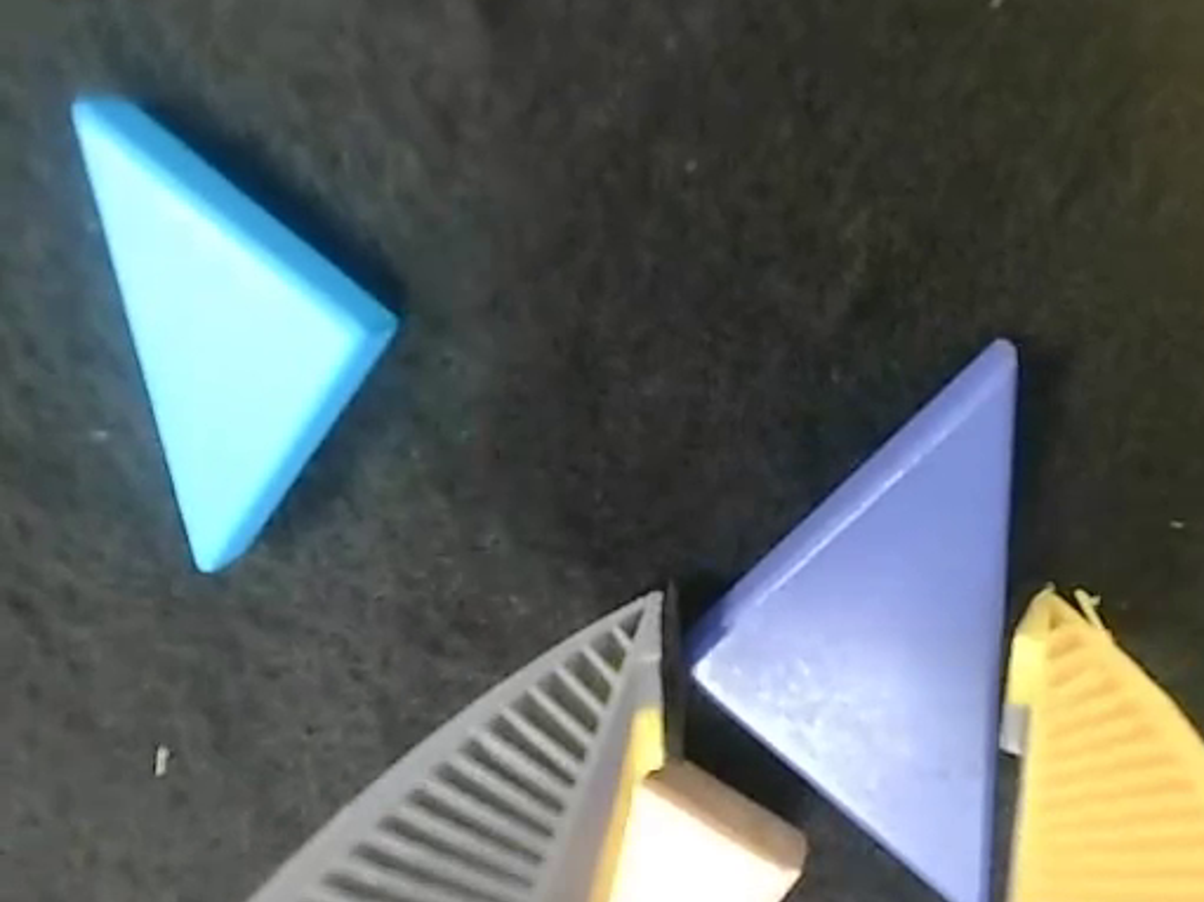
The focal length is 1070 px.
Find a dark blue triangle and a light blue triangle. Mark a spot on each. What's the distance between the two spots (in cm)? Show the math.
Dark blue triangle: at (884, 646), depth ≈ 10.6 cm
Light blue triangle: at (239, 337), depth ≈ 10.1 cm
Gap across the image ≈ 6.8 cm
Depth gap = 10.6 - 10.1 = 0.5 cm
Distance = sqrt(gap across the image^2 + depth gap^2) = sqrt(6.8^2 + 0.5^2) = 6.8 cm
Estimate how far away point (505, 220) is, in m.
0.104
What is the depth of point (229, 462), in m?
0.106
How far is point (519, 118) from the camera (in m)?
0.101
